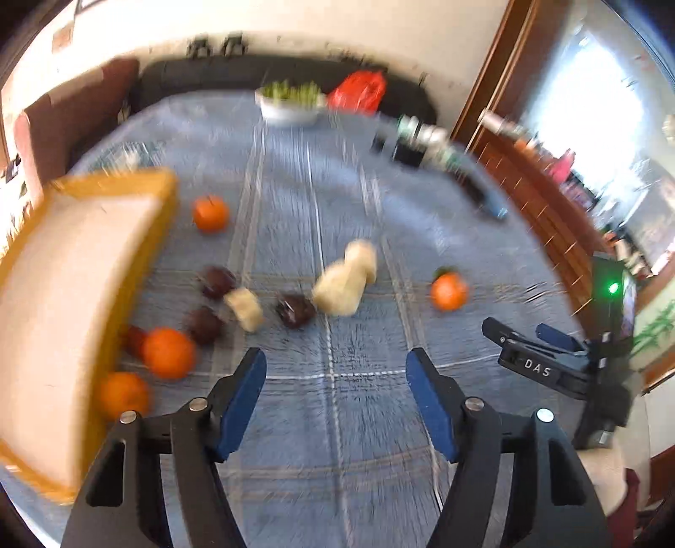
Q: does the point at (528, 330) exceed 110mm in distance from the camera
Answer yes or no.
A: Yes
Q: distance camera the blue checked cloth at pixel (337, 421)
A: 161mm
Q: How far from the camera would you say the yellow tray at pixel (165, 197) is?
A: 195mm
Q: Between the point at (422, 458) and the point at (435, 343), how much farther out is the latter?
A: 69mm
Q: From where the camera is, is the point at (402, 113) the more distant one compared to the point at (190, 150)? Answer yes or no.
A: Yes
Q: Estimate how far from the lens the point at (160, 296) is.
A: 182mm
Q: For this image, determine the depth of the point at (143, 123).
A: 351mm
